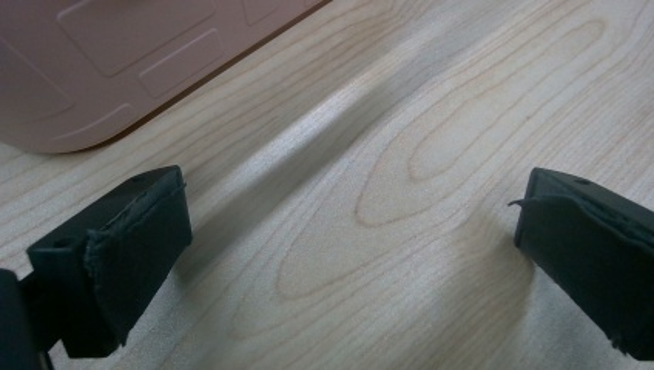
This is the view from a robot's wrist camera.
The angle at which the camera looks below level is 68°.
